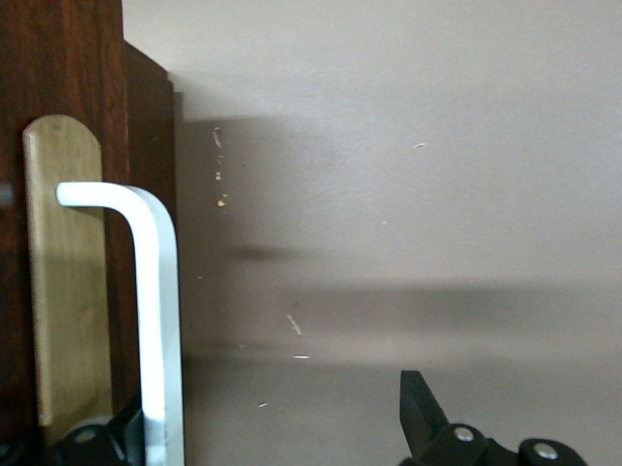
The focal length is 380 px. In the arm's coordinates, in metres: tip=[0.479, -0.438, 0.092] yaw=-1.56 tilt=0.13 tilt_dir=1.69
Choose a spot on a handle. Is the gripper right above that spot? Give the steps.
Handle: at (148, 217)
Spot straight below the gripper: (318, 311)
Offset right in the image ≈ -0.032 m
Offset up in the image ≈ 0.073 m
Image right, in the arm's axes = (cos(yaw), sin(yaw)) = (cos(-1.56), sin(-1.56)) = (0.011, -1.000)
Image up, in the arm's axes = (-sin(yaw), cos(yaw)) = (1.000, 0.011)
Move = offset right · image right + offset up · image up = -0.032 · (0.011, -1.000) + 0.073 · (1.000, 0.011) = (0.073, 0.033) m
Target = tip + move = (0.479, -0.438) + (0.073, 0.033) = (0.552, -0.405) m
Distance to move = √(0.073² + 0.033²) = 0.080 m
Lined up (within 0.02 m)? 0.080 ≥ 0.02, so no
